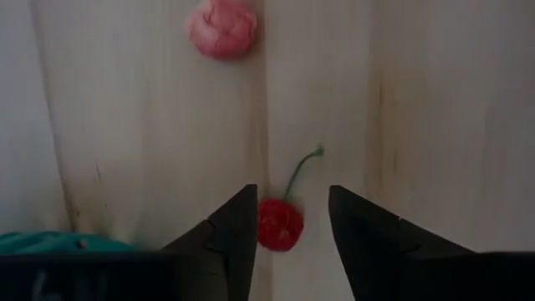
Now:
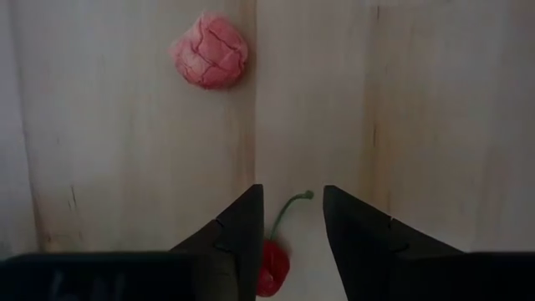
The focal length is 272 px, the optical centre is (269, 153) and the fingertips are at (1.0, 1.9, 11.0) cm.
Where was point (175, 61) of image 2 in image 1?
[190, 33]
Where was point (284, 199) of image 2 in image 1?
[299, 159]
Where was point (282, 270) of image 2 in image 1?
[297, 229]
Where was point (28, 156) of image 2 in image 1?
[54, 138]
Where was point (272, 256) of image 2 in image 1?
[288, 214]
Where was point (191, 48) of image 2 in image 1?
[204, 19]
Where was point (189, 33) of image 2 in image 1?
[201, 5]
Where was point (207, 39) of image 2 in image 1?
[218, 10]
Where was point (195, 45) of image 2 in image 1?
[207, 16]
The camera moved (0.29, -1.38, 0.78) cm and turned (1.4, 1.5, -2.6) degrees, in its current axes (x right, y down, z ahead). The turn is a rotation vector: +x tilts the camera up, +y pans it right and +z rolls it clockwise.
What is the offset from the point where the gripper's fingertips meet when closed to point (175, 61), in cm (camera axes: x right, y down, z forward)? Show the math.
Match in image 1: (190, 33)
Lens distortion: small
Corrected for the turn = (190, 33) rotated by (-1.4, -1.5, 2.6) degrees = (188, 36)
Disparity in y = 36 - 61 = -25 px
Pixels from centre = 36 - 153 = -117 px
Depth = (focal length · move down - pixels from centre · move ahead) / disparity = (272 · (-1.38) - (-117) · 0.78) / (-25) = (-375.36 - (-91.26)) / (-25) = -284.1 / (-25) = 11.4 cm
Right of the camera = (x - centre x) · depth / focal length = (175 - 269) · 11.4 / 272 = -3.9 cm
Down from the camera = (y - centre y) · depth / focal length = (61 - 153) · 11.4 / 272 = -3.9 cm
Offset = (right, down, depth) - fingertips = (-3.9, -3.9, 11.4) - (1.0, 1.9, 11.0) = (-4.9, -5.8, 0.4) cm
Would the fingertips close on that exact spot? no
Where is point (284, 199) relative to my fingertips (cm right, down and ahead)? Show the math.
Match in image 1: (299, 159)
Lens distortion: small
Corrected for the turn = (299, 159) rotated by (-1.4, -1.5, 2.6) degrees = (291, 167)
Disparity in y = 167 - 199 = -32 px
Pixels from centre = 167 - 153 = 14 px
Depth = (focal length · move down - pixels from centre · move ahead) / disparity = (272 · (-1.38) - 14 · 0.78) / (-32) = (-375.36 - 10.92) / (-32) = -386.28 / (-32) = 12.1 cm
Right of the camera = (x - centre x) · depth / focal length = (284 - 269) · 12.1 / 272 = 0.7 cm
Down from the camera = (y - centre y) · depth / focal length = (199 - 153) · 12.1 / 272 = 2.0 cm
Offset = (right, down, depth) - fingertips = (0.7, 2.0, 12.1) - (1.0, 1.9, 11.0) = (-0.3, 0.1, 1.1) cm
Would the fingertips close on that exact spot? maybe
